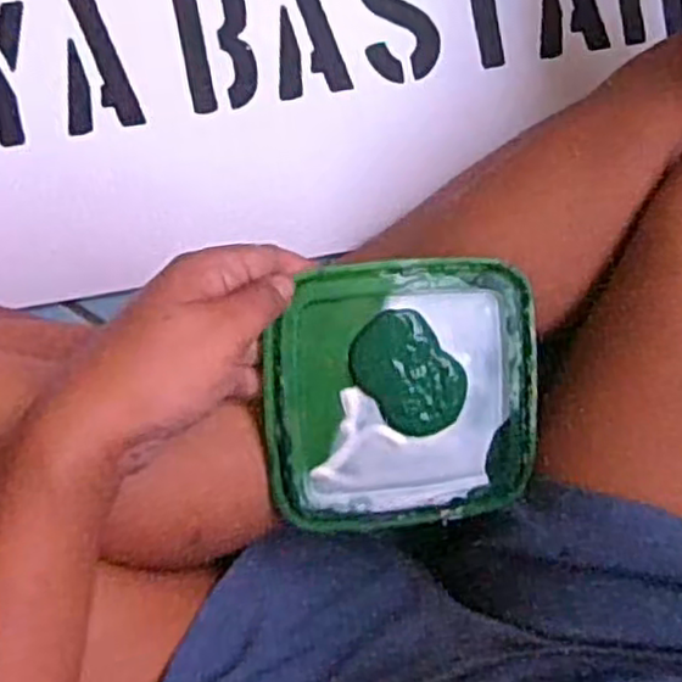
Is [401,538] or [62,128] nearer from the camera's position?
[401,538]

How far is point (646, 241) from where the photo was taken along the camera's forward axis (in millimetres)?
391

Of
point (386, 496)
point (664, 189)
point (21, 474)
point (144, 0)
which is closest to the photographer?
point (21, 474)

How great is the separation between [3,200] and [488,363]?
0.969 ft

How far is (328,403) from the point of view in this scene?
41.2 cm

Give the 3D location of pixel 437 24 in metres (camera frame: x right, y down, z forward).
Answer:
(0.058, -0.190, 0.488)

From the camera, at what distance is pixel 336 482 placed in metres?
0.421

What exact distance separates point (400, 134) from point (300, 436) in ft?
0.641

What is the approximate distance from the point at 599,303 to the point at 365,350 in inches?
4.62

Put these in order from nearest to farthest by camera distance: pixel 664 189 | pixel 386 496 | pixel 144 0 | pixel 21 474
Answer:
pixel 21 474 < pixel 664 189 < pixel 386 496 < pixel 144 0

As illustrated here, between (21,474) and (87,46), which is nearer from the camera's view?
(21,474)

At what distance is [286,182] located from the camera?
0.499 m

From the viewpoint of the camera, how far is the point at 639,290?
39.6 cm

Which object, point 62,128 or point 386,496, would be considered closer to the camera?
point 386,496

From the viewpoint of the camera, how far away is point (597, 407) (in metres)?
0.409

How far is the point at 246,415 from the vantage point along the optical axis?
16.31 inches

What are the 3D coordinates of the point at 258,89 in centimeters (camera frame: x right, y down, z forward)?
(-4.9, -14.9, 49.3)

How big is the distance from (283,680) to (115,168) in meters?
0.293

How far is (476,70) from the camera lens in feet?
1.608

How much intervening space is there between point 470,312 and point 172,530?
6.61 inches

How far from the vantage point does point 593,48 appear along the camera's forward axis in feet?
1.597

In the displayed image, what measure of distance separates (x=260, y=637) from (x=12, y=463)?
0.501 ft

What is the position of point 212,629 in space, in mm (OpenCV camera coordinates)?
(-57, 130, 408)
